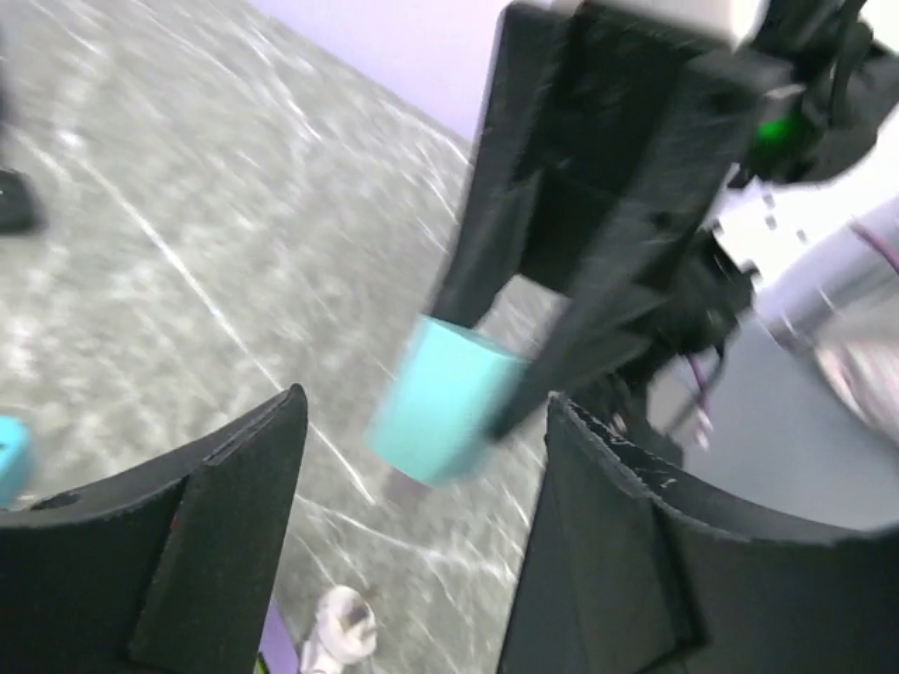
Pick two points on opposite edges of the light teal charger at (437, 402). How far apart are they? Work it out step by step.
Physical size ~ 2.8 cm
Opposite edges: (395, 382), (486, 425)
Size in pixels = sqrt((486 - 395)**2 + (425 - 382)**2) = 101 px
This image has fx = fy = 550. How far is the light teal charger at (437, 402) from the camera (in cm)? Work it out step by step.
Distance = focal length * physical size / size in pixels = 550 * 2.8 / 101 = 15.2 cm
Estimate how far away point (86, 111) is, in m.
0.432
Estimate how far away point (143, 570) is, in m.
0.072
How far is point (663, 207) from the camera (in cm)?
15.3
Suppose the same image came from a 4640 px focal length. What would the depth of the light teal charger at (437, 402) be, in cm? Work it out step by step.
Distance = focal length * physical size / size in pixels = 4640 * 2.8 / 101 = 128.6 cm
